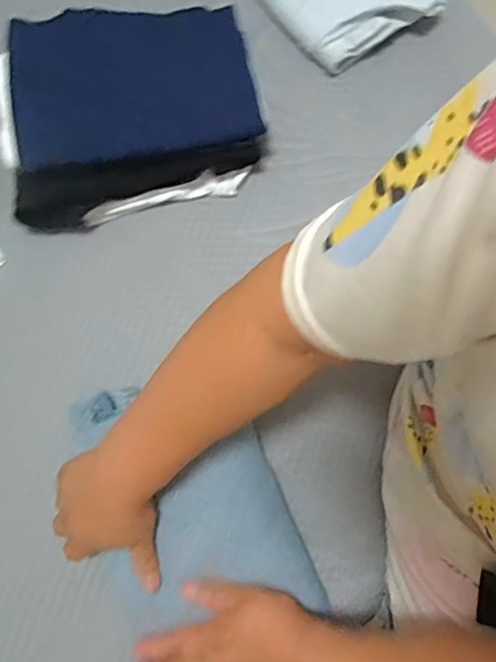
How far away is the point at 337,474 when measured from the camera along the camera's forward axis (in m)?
0.537

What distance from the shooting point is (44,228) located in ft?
1.899

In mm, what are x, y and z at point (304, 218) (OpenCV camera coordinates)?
(67, -129, 573)

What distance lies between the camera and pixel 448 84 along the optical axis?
611 millimetres

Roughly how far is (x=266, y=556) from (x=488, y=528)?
19.8 cm

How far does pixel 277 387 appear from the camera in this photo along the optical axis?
0.343 meters

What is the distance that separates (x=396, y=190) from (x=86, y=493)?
0.364 metres

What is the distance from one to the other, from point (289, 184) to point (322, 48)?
7.10 inches

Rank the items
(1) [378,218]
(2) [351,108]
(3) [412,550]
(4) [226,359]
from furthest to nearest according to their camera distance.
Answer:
(2) [351,108] → (3) [412,550] → (4) [226,359] → (1) [378,218]

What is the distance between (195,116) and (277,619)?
18.90 inches

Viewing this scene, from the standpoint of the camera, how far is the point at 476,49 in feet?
1.986

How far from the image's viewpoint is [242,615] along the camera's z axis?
0.448 m

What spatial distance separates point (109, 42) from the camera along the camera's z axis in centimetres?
55.1

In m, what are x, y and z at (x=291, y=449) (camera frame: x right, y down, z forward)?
(0.047, 0.120, 0.538)

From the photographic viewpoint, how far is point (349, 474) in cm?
53.7

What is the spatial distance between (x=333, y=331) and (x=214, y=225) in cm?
34.5

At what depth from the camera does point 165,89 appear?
1.778 feet

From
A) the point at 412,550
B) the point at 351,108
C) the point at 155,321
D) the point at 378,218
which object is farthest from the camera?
the point at 155,321

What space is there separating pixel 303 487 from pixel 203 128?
1.265ft

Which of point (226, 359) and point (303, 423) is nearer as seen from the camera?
point (226, 359)

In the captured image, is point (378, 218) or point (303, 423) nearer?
point (378, 218)

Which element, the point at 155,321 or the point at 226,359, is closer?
the point at 226,359

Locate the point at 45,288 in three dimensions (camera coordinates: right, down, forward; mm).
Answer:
(-248, -55, 661)
